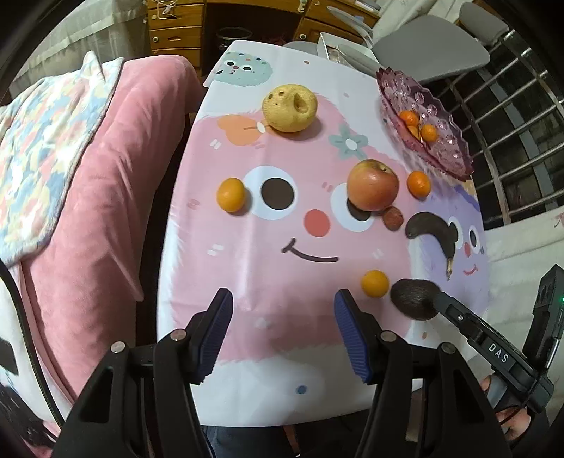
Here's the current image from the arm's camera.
If I'm looking through this camera, how far away is pixel (398, 314) (centimeters)? Reply in plain English.
=> 25.6 centimeters.
What is the distance between the camera and pixel (323, 80) (centimeters)? Reply in plain English.
=> I'd estimate 32.4 centimeters.
Say how far pixel (323, 80) is from pixel (306, 143). Measure in centimeters. Reply in plain English.
=> ~18.1 centimeters
please estimate depth for pixel (241, 172)
Measure in centimeters. Reply in plain English.
=> Depth: 24.3 centimeters.
What is the distance between the camera and pixel (327, 172) (centimeters)? Reply in plain English.
=> It's 27.3 centimeters away.
What depth would a depth sensor at the camera report for pixel (315, 186) (centimeters)? Reply in plain English.
=> About 26.3 centimeters from the camera.
